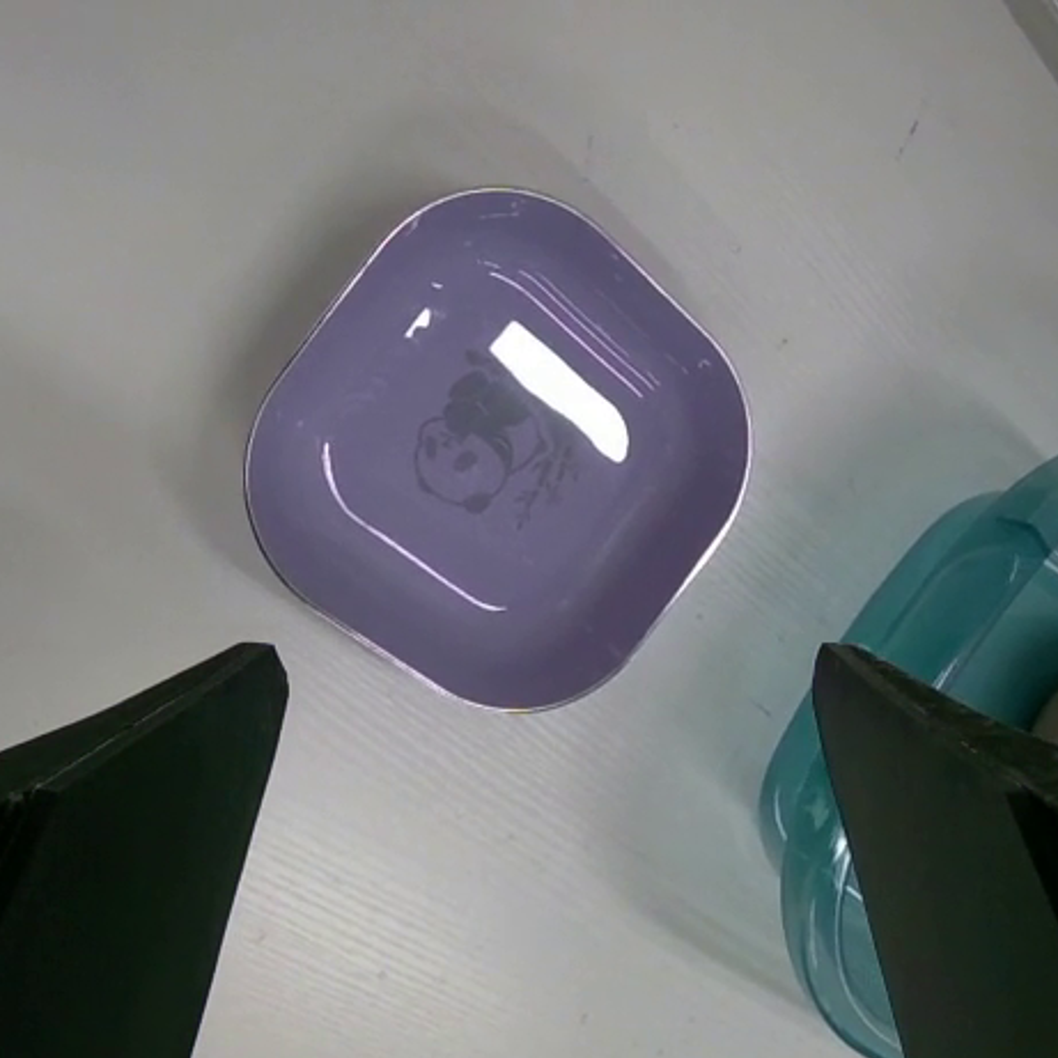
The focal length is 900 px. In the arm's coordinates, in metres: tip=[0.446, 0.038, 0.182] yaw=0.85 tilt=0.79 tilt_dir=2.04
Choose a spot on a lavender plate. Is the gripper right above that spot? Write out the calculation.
Lavender plate: pixel (499, 444)
Spot straight below the gripper: (392, 536)
Gap right in the picture ≈ 0.038 m
Gap up in the picture ≈ 0.029 m
Picture right, in the arm's axes = (cos(yaw), sin(yaw)) = (cos(0.85), sin(0.85)) = (0.660, 0.751)
Picture up, in the arm's axes = (-sin(yaw), cos(yaw)) = (-0.751, 0.660)
Move = gap right · picture right + gap up · picture up = 0.038 · (0.660, 0.751) + 0.029 · (-0.751, 0.660) = (0.003, 0.048) m
New position = tip + move = (0.446, 0.038) + (0.003, 0.048) = (0.449, 0.086) m
Length of the move = √(0.003² + 0.048²) = 0.048 m
Lined up (within 0.02 m)? 0.048 ≥ 0.02, so no
